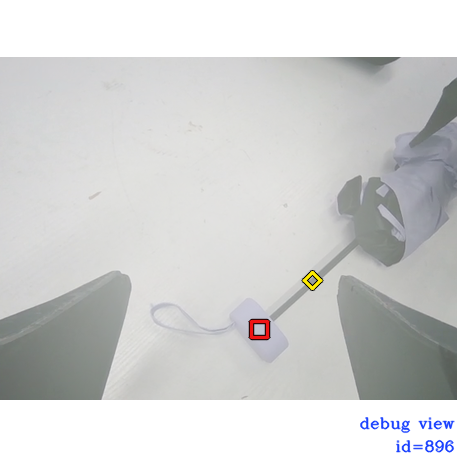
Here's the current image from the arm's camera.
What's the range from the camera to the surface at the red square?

12 in

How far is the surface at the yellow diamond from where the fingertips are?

8 in

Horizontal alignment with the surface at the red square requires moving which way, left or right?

Right

